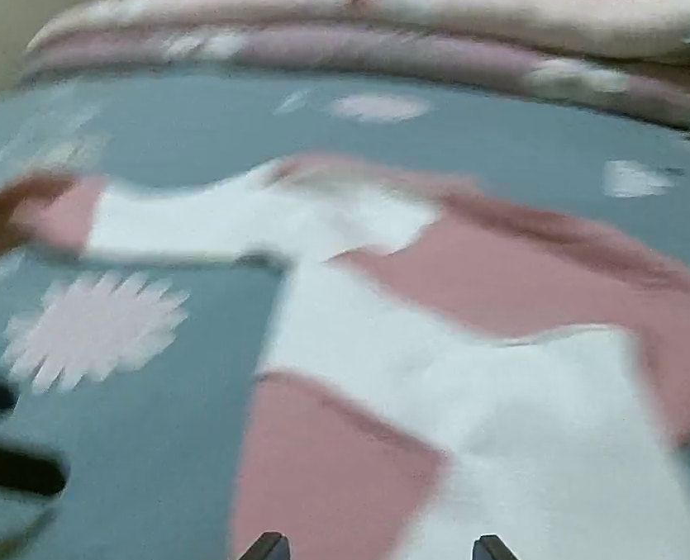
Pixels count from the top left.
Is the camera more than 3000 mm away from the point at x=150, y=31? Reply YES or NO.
NO
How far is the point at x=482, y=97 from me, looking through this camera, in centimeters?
100.0 cm
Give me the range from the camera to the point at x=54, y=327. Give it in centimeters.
42.9 cm
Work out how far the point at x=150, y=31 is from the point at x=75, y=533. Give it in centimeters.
135.4 cm
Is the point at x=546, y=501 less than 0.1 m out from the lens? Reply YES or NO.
NO
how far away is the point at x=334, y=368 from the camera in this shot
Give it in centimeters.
33.7 cm
